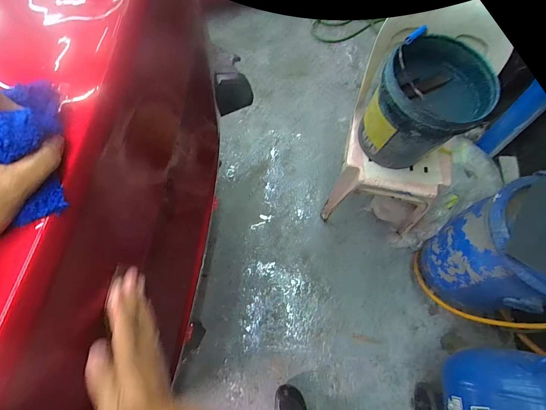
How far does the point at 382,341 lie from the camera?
1.20 m

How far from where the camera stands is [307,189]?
151.7cm

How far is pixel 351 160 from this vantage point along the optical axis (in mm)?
1112

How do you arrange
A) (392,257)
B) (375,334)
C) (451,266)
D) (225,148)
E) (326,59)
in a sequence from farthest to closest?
(326,59)
(225,148)
(392,257)
(375,334)
(451,266)

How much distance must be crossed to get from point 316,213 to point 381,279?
0.44m

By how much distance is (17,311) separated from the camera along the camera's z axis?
0.24 metres

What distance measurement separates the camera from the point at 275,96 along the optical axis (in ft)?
6.01

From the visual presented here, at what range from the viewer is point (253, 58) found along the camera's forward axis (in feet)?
6.38

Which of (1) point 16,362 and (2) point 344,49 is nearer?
(1) point 16,362

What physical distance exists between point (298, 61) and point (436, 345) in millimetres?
1832

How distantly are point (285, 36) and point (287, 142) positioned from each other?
0.91 m

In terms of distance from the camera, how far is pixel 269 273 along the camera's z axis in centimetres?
134.7

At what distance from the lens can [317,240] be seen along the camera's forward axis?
1.44 meters

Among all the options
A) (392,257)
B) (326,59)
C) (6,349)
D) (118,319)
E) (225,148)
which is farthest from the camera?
(326,59)

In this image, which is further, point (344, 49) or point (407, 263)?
point (344, 49)

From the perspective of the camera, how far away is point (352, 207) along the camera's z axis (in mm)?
1453

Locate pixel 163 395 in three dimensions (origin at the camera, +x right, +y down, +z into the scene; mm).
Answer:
(-123, 213, 326)

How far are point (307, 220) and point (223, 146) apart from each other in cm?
61.2

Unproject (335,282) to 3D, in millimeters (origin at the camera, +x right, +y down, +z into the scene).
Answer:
(293, 361, 1359)

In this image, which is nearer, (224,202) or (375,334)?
(375,334)

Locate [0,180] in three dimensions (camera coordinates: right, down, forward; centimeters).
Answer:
(-21.0, -1.9, 22.4)

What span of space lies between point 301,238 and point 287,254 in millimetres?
112

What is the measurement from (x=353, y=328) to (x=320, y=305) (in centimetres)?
17.0
